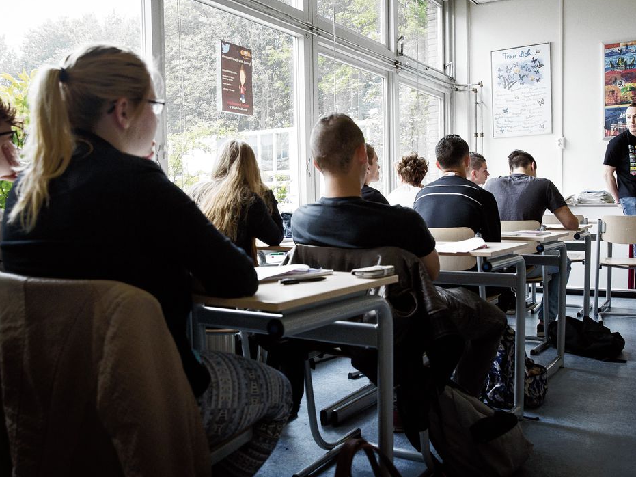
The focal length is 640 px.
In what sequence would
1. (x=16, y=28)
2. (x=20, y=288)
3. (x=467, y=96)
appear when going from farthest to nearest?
(x=467, y=96), (x=16, y=28), (x=20, y=288)

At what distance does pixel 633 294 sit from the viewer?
569cm

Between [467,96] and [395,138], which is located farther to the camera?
[467,96]

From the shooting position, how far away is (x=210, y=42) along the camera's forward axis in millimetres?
3718

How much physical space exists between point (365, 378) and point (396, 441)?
94 centimetres

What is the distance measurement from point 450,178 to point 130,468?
2.50m

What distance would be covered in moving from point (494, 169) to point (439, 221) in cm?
397

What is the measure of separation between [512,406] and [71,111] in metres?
2.10

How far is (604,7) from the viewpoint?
6.21 metres

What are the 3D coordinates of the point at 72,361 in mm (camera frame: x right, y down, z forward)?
(-398, 200, 1049)

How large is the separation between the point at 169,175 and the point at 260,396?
7.36 ft

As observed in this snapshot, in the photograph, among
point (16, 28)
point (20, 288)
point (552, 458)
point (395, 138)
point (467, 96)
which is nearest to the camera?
point (20, 288)

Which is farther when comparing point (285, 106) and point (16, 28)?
point (285, 106)

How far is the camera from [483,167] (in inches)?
194

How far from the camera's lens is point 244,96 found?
3969mm

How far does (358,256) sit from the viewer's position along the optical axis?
70.0 inches

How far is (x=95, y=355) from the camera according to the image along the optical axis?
103 cm

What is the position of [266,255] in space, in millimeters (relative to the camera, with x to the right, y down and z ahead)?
(-282, 93, 3560)

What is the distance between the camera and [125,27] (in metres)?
3.26

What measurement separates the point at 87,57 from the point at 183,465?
0.77 metres

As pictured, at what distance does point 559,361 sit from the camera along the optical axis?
3272mm

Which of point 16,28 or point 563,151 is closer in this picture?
point 16,28

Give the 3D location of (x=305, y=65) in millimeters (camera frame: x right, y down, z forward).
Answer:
(-85, -1212, 4521)
